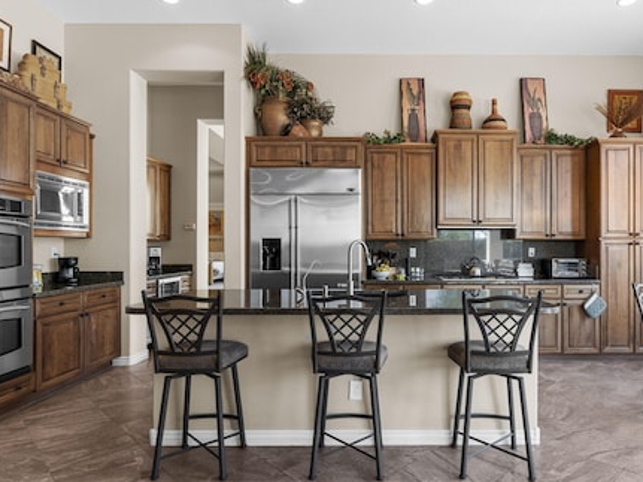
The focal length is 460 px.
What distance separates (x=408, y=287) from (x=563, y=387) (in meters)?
1.78

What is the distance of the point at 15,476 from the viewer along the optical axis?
9.08 feet

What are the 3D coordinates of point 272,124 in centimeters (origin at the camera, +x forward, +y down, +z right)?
(517, -126, -51)

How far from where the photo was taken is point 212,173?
1038cm

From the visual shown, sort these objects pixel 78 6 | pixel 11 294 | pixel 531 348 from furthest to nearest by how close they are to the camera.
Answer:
pixel 78 6 → pixel 11 294 → pixel 531 348

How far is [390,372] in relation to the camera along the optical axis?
114 inches

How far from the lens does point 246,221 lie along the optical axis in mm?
5096

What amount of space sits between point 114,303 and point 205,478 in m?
2.80

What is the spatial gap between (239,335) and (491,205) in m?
3.30

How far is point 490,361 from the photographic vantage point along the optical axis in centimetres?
241

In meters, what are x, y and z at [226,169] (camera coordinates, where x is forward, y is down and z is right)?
(5.05, -0.75, -0.98)

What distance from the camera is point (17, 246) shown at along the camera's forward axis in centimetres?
364

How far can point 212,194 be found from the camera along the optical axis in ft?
35.2

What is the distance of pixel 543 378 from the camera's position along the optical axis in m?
4.19

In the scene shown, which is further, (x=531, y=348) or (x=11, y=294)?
(x=11, y=294)

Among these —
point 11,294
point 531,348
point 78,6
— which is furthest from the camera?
point 78,6

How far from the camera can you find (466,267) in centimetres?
531

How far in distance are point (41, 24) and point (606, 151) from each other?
5826 mm

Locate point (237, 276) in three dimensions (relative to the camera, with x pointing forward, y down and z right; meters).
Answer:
(5.04, 0.38, -0.85)

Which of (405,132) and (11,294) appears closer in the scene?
(11,294)

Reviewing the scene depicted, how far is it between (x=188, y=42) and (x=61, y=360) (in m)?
3.25

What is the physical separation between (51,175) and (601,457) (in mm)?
4854

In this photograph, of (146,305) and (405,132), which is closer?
(146,305)
